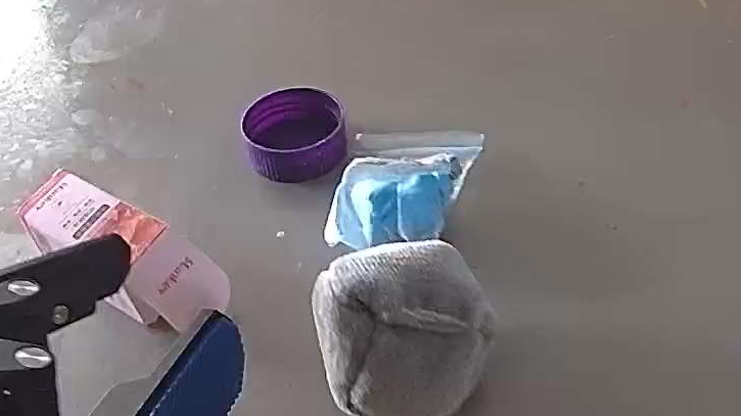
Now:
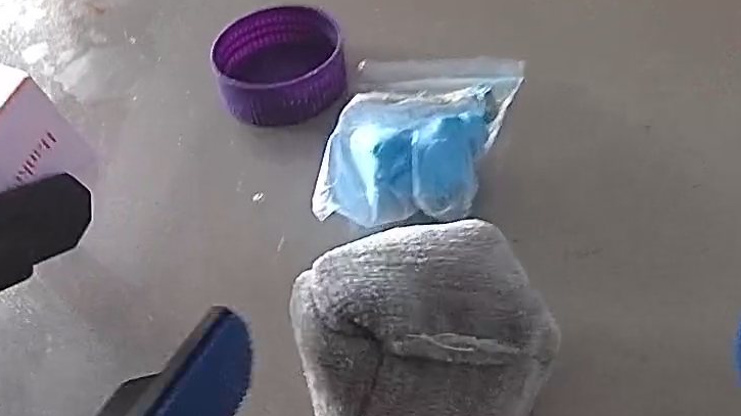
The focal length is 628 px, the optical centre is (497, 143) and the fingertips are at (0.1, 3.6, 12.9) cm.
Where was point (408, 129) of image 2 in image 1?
[394, 182]
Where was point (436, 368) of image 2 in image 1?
[412, 334]
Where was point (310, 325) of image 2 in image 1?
[329, 303]
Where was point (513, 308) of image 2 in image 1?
[463, 295]
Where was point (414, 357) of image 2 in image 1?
[397, 325]
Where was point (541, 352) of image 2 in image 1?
[482, 327]
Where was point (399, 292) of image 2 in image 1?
[387, 280]
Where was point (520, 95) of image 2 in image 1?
[479, 160]
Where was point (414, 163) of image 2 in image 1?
[398, 206]
